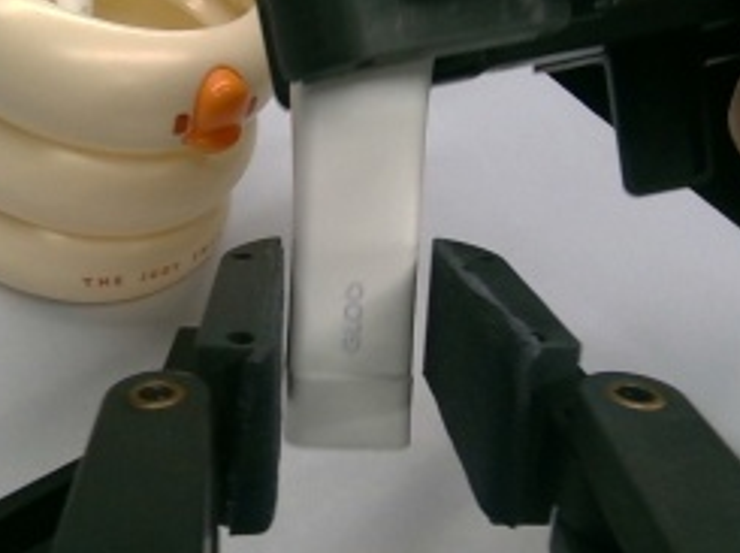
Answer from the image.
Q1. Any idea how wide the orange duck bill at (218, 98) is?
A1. 1.2 cm

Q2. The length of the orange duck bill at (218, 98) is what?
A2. 2.1 cm

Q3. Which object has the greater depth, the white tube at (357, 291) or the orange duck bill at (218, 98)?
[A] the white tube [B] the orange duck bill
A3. B

